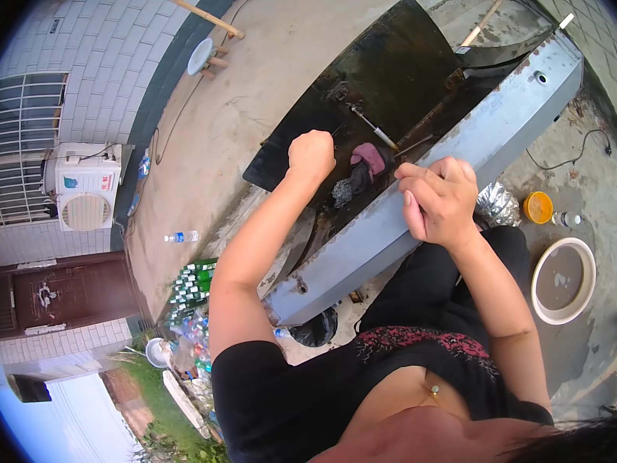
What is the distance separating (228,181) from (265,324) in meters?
0.994

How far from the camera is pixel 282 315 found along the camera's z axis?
40.6 centimetres

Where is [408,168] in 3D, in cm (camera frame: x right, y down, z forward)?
(10.8, -6.9, 23.5)

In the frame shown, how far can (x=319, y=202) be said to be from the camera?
2.363 ft

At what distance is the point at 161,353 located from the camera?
7.654ft

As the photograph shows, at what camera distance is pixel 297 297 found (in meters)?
0.379

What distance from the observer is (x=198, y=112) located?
1337 millimetres

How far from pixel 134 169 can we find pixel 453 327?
2940 millimetres

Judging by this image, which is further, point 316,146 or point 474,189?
point 316,146

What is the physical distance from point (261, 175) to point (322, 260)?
1.055 ft

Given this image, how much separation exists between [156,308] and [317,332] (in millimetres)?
2160

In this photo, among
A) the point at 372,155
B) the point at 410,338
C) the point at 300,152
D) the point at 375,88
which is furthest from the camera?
the point at 372,155

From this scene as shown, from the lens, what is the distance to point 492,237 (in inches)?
18.11

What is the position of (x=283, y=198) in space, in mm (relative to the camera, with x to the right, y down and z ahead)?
(-35, -46, 334)

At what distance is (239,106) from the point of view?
1.075 meters

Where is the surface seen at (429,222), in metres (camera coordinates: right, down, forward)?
(0.128, -0.010, 0.229)

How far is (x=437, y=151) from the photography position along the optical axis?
0.760 ft

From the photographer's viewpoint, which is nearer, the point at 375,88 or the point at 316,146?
the point at 316,146

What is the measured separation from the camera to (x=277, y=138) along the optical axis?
521 mm

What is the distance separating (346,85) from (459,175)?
0.364 metres

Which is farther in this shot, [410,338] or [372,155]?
[372,155]

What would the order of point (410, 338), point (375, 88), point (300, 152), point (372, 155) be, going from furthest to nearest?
point (372, 155) > point (375, 88) > point (300, 152) > point (410, 338)

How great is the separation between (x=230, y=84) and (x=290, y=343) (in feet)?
5.474
